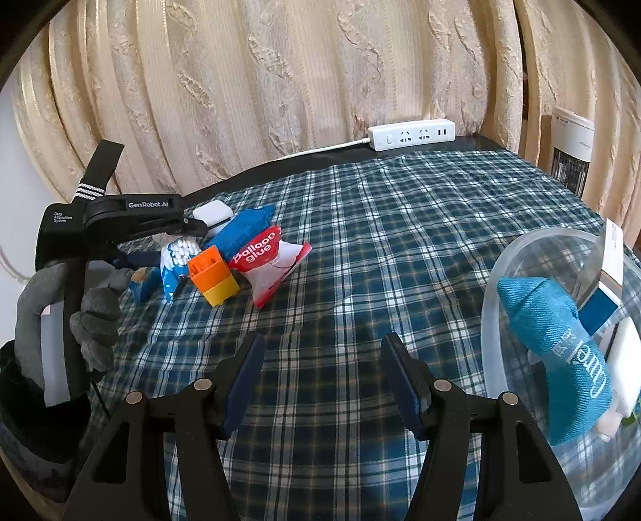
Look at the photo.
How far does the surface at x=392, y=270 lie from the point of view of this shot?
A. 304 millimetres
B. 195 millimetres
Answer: B. 195 millimetres
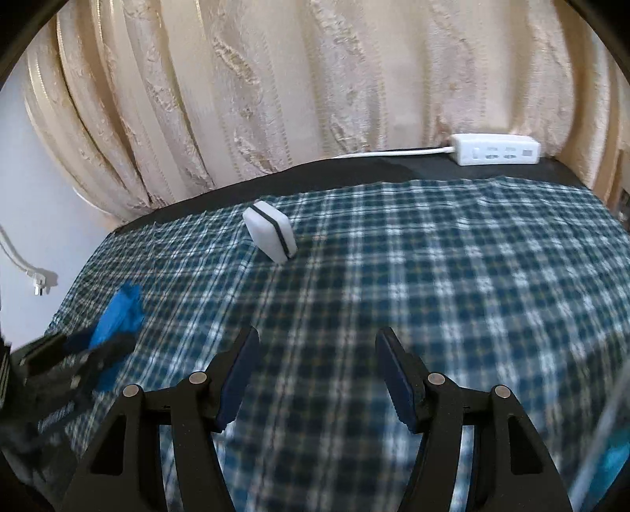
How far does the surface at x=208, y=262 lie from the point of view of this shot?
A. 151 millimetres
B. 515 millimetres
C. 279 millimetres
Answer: C. 279 millimetres
